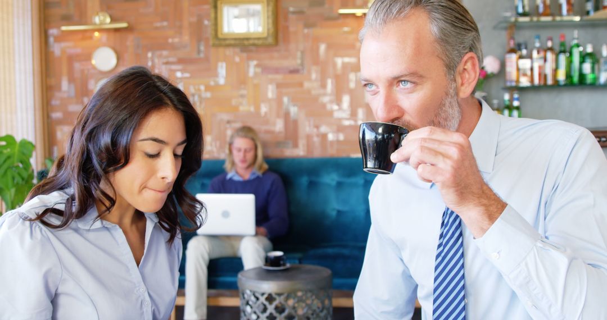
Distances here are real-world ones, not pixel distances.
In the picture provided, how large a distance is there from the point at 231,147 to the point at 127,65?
4.18ft

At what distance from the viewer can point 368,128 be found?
1024 mm

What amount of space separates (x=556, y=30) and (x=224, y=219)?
290 centimetres

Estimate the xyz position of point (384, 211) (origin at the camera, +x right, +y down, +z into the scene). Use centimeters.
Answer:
(19, 12, 132)

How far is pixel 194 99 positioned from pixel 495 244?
13.9 ft

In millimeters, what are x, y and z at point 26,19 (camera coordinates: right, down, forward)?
(-2402, -1222, 4840)

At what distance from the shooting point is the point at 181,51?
16.2ft

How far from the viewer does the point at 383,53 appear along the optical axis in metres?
1.13

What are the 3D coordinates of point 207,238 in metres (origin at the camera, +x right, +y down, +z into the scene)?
(-0.67, 0.55, 3.90)

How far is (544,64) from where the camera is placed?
420 centimetres

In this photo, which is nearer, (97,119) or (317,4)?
(97,119)

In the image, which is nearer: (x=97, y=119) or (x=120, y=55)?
(x=97, y=119)

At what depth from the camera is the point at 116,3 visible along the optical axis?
16.4ft

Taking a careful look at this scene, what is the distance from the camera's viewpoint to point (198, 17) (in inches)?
192

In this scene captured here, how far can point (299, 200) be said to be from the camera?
4.52 m

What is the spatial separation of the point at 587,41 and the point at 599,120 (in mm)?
628

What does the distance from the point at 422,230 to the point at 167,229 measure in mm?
723

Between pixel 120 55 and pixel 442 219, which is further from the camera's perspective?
pixel 120 55

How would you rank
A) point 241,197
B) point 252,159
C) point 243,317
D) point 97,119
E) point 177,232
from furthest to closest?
1. point 252,159
2. point 241,197
3. point 243,317
4. point 177,232
5. point 97,119

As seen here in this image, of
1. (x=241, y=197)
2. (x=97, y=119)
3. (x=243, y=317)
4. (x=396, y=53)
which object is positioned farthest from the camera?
(x=241, y=197)

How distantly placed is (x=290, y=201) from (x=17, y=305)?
135 inches

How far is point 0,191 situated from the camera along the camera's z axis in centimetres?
346

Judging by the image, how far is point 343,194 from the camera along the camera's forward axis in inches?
175
